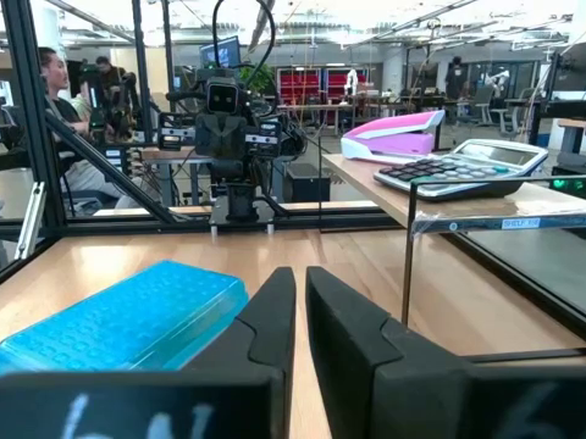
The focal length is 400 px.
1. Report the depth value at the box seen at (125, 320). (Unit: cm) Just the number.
35.1
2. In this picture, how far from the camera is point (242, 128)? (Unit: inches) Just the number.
22.9
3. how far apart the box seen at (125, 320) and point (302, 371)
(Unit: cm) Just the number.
17.2
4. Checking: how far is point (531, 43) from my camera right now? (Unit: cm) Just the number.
450.0
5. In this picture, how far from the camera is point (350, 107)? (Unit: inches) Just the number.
174.1
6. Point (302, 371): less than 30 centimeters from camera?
nope
